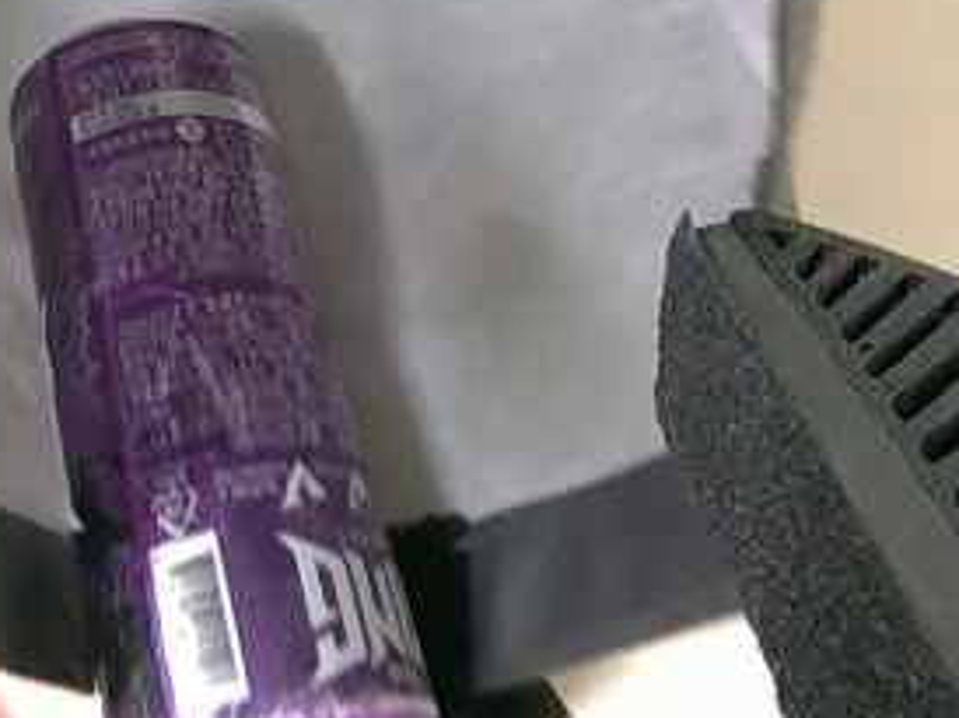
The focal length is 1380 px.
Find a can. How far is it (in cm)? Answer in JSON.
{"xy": [204, 383], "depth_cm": 24.5}
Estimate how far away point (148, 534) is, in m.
0.232
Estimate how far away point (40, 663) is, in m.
0.240
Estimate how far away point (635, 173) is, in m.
0.280
